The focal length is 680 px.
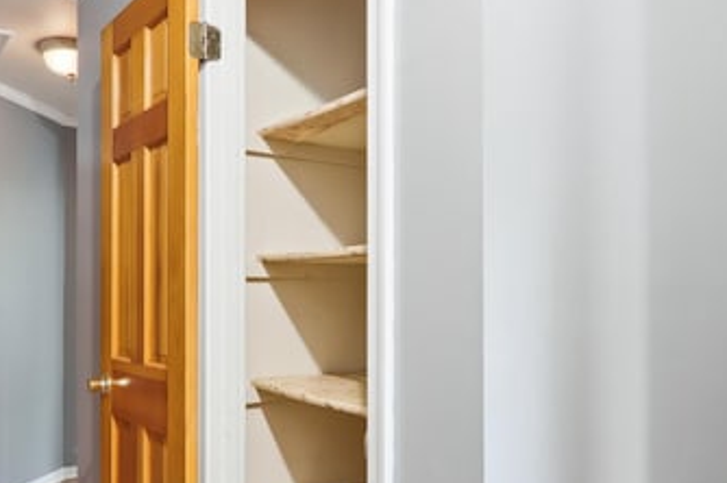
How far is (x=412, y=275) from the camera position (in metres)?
1.17

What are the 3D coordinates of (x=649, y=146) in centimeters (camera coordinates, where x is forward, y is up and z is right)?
(122, 15, 46)

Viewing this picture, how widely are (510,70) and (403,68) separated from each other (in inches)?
7.6

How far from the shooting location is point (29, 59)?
3456 millimetres

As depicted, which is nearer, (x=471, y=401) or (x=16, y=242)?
(x=471, y=401)

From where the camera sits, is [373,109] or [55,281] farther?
[55,281]

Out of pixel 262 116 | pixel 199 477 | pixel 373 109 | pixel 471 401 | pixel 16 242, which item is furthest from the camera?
pixel 16 242

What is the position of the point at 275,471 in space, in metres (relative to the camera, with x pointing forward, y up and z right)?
(1.94, -0.68, -0.26)

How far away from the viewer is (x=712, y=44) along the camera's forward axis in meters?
1.30

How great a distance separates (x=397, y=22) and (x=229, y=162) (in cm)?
66

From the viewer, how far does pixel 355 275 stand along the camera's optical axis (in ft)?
7.30

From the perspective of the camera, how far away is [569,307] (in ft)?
3.69

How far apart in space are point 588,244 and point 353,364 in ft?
3.90

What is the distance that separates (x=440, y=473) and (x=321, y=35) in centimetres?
156

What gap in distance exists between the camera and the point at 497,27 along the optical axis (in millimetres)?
1094

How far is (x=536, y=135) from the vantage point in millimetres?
1112

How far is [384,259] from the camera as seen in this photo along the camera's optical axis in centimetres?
121

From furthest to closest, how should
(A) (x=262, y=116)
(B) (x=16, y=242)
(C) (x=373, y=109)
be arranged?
(B) (x=16, y=242) > (A) (x=262, y=116) > (C) (x=373, y=109)

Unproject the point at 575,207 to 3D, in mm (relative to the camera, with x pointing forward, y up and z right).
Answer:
(1145, 48, 328)

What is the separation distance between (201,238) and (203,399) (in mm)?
407

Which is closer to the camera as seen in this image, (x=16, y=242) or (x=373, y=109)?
(x=373, y=109)

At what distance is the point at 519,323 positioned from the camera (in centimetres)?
107

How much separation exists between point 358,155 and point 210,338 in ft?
2.79
